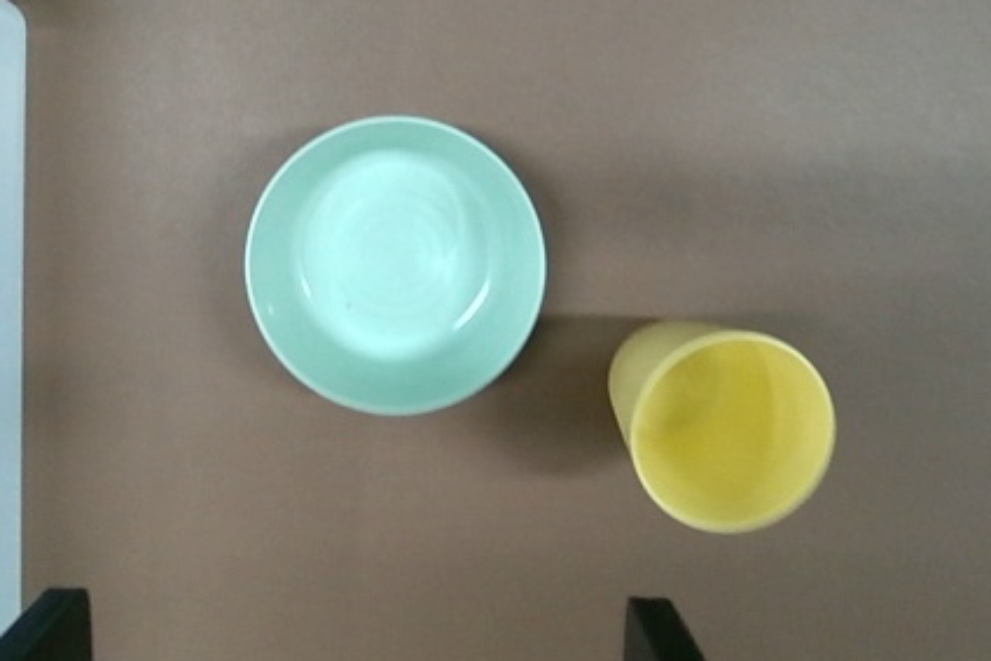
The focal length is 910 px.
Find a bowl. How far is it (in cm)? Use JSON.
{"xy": [396, 237], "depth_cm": 39.8}
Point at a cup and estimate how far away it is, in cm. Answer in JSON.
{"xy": [723, 409], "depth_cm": 40.2}
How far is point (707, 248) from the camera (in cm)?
40.4
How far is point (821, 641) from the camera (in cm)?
43.4
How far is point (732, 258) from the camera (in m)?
0.405
